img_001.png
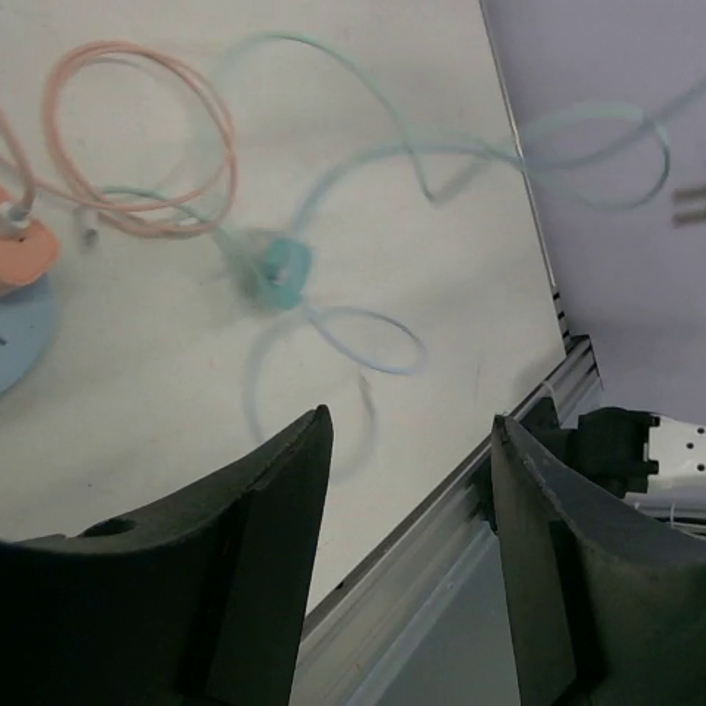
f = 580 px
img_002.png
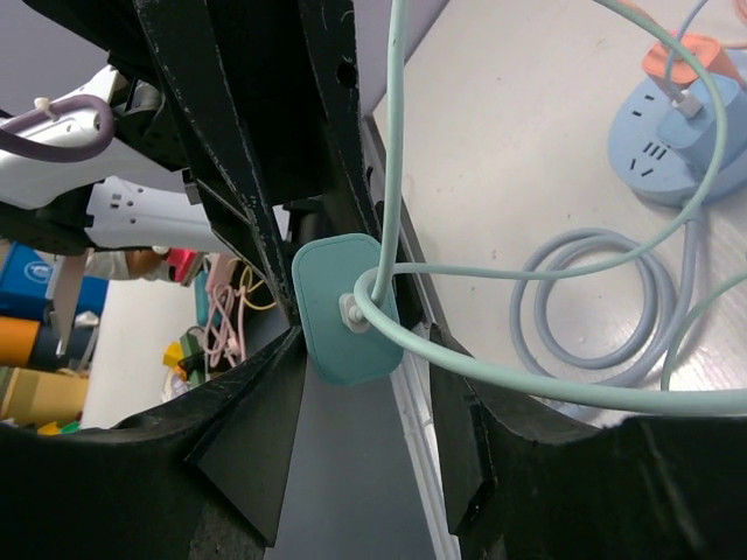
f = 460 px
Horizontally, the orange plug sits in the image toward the right.
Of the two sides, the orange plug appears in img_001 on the left.
